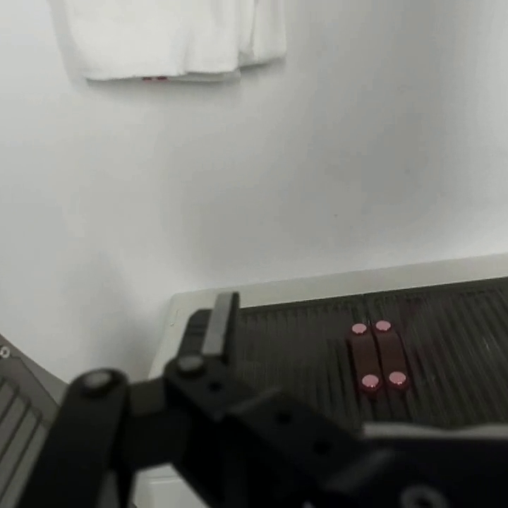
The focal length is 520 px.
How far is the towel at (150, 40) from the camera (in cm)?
49.1
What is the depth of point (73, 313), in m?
0.694
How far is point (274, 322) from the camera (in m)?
0.582
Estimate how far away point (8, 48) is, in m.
0.517
